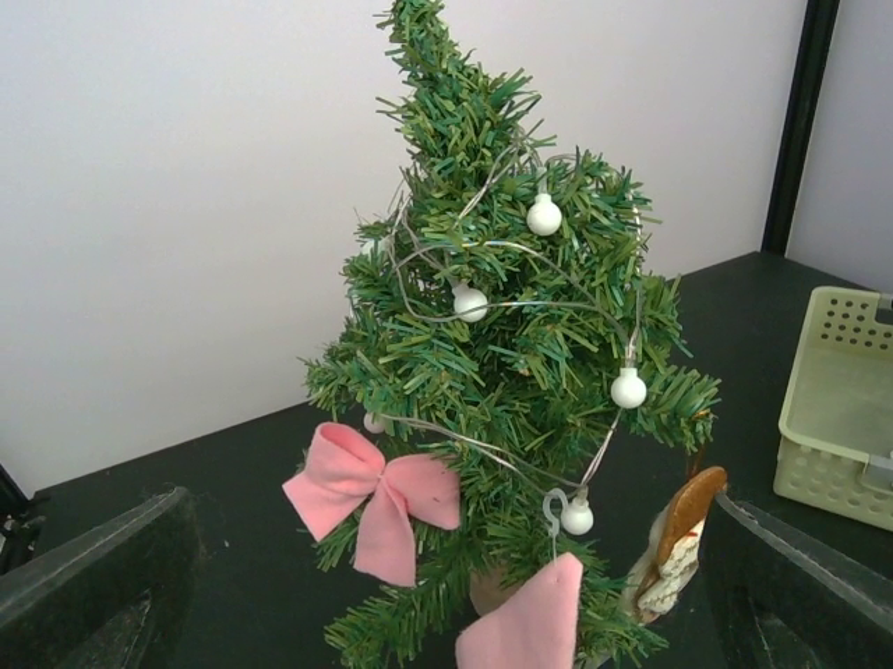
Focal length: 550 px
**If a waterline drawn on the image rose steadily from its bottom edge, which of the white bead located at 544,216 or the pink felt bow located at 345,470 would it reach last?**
The white bead.

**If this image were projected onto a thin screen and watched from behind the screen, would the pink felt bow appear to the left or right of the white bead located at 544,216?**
Right.

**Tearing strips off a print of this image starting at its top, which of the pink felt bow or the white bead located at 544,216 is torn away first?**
The white bead.

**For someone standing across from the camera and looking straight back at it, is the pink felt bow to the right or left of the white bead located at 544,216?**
Right.

